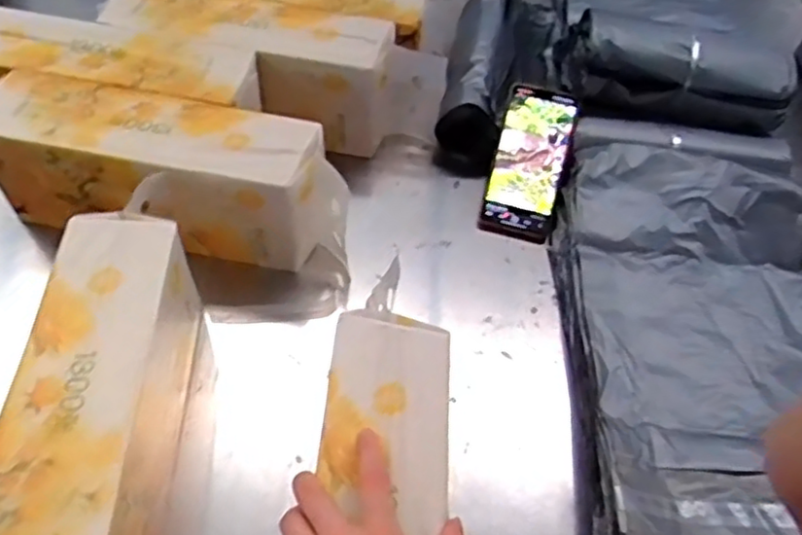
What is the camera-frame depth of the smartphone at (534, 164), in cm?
76.4
